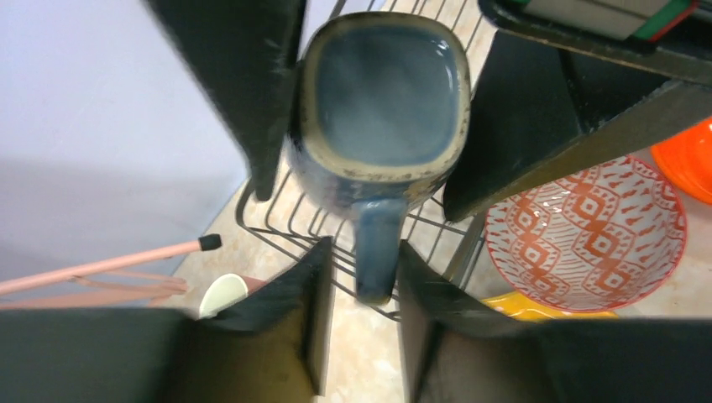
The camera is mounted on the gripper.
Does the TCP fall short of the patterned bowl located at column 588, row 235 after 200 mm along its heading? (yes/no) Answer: no
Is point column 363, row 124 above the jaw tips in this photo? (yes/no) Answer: Yes.
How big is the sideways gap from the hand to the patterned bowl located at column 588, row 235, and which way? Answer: 17.4 cm right, approximately.
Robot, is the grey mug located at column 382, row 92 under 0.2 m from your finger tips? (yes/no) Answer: yes
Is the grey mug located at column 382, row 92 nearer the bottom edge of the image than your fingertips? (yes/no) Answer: No.
